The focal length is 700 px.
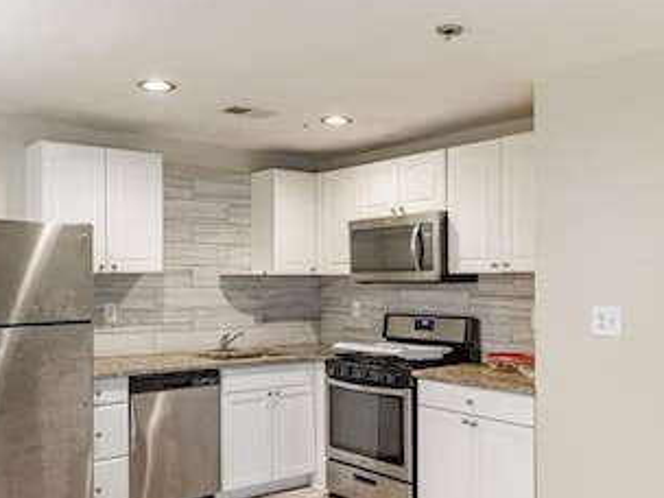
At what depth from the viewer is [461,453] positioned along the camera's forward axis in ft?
12.3

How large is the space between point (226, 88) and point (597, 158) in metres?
1.78

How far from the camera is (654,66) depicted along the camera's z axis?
9.90ft

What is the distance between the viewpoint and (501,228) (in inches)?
156

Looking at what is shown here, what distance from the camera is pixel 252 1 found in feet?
8.02

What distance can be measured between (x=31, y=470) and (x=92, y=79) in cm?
186

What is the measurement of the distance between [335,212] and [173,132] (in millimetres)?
1268

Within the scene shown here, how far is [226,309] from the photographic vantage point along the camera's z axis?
510 centimetres

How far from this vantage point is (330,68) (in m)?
3.24

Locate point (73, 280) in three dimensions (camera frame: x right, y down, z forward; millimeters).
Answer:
(-1250, 155, 3288)

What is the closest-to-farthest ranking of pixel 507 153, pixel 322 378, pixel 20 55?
pixel 20 55 < pixel 507 153 < pixel 322 378

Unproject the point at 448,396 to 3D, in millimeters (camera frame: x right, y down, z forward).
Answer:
(632, 813, 3830)

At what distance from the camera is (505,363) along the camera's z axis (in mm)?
4032

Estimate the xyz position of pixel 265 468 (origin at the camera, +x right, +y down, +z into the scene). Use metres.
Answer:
(-0.43, 1.42, 4.40)

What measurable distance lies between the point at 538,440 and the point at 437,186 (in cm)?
166

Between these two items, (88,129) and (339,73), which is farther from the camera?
(88,129)

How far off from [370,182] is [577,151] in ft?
5.74

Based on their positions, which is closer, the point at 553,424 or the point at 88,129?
the point at 553,424

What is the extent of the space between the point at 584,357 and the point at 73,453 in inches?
95.9

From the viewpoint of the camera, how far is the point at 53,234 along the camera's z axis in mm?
3215

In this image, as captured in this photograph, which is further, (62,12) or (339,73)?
(339,73)

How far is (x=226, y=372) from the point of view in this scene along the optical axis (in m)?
4.28

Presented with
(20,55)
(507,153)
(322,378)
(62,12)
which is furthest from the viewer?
(322,378)
